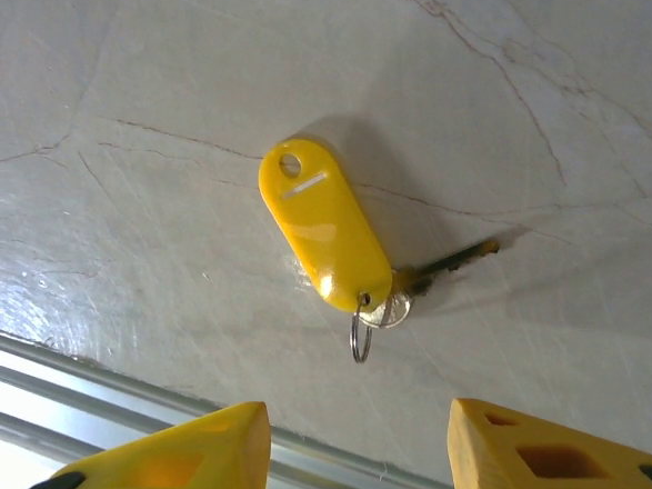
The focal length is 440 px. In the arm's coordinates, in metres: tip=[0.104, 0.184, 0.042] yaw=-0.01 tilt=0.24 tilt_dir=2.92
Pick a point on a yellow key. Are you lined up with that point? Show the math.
Yellow key: at (309, 198)
Spot straight below the gripper: (385, 335)
Gap right in the picture ≈ -0.019 m
Gap up in the picture ≈ 0.040 m
Picture right, in the arm's axes = (cos(yaw), sin(yaw)) = (cos(-0.01), sin(-0.01)) = (1.000, -0.010)
Picture up, in the arm's axes = (-sin(yaw), cos(yaw)) = (0.010, 1.000)
Move = gap right × picture right + gap up × picture up = -0.019 × (1.000, -0.010) + 0.040 × (0.010, 1.000) = (-0.019, 0.040) m
Goal = tip + move = (0.104, 0.184) + (-0.019, 0.040) = (0.085, 0.224) m
Distance to move = √((-0.019)² + 0.040²) = 0.044 m
Lined up (within 0.02 m)? 0.044 ≥ 0.02, so no
